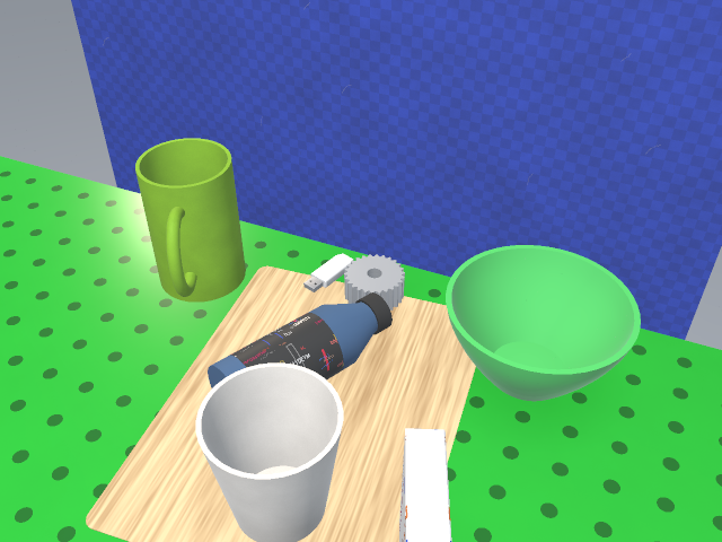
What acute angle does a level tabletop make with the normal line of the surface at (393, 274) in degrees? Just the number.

90

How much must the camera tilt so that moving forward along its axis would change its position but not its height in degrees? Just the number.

40

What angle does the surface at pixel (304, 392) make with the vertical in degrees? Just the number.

9

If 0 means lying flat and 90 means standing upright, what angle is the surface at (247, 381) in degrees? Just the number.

82

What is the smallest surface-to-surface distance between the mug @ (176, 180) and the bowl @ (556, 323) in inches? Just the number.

7

